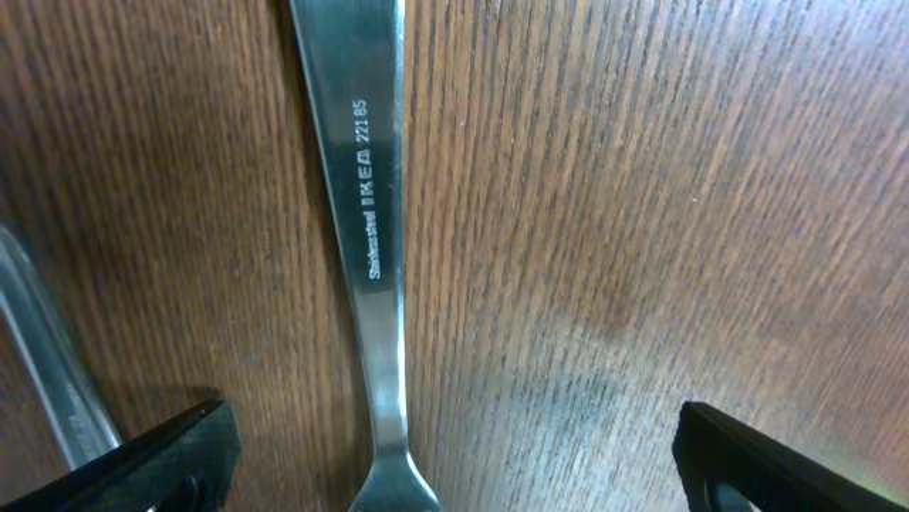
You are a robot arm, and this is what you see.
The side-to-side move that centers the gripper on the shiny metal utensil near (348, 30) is 15 mm left.
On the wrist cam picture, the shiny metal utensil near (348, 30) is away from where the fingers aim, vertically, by 73 mm up.
